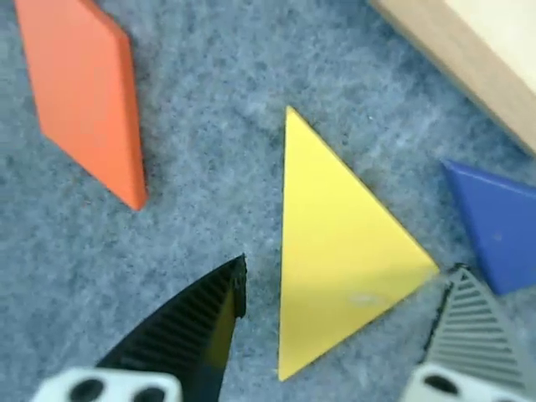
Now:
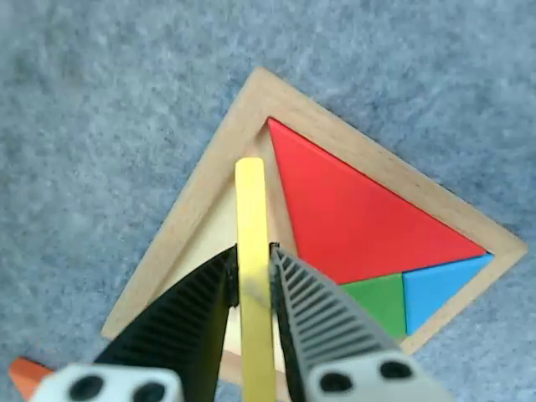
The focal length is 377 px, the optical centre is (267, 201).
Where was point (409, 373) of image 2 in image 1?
on the gripper
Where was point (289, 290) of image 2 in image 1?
on the gripper
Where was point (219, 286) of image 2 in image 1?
on the gripper
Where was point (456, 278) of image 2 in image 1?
out of view
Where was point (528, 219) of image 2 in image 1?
out of view
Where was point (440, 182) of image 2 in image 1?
out of view
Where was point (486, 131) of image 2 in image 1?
out of view
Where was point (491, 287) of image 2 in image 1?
out of view
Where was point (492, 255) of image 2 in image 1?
out of view
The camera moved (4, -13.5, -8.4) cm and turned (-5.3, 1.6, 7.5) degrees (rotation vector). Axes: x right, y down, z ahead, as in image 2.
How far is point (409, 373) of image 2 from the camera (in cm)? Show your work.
In image 1: it moves with the camera, so can't triangulate
Depth by eye ≈ 7.5 cm
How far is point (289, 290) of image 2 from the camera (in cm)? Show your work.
In image 1: it moves with the camera, so can't triangulate
Depth by eye ≈ 10.3 cm
